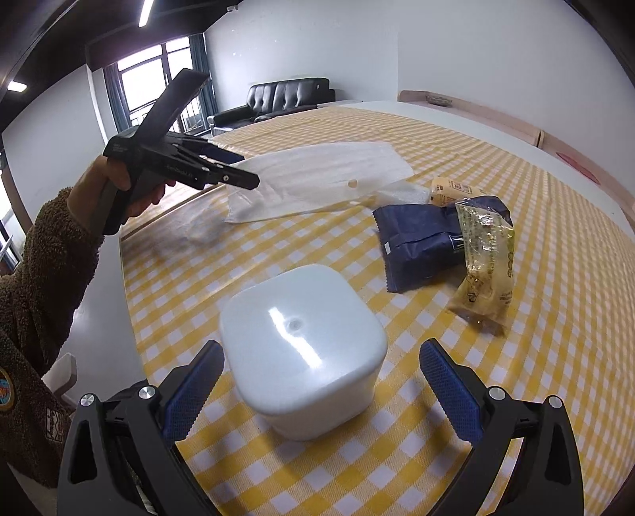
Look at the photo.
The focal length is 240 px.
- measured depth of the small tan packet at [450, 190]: 21.8 cm
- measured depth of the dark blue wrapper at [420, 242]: 16.7 cm
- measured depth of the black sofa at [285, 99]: 221.2 cm
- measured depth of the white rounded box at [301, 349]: 7.8 cm
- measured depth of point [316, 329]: 8.2 cm
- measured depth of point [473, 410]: 6.1 cm
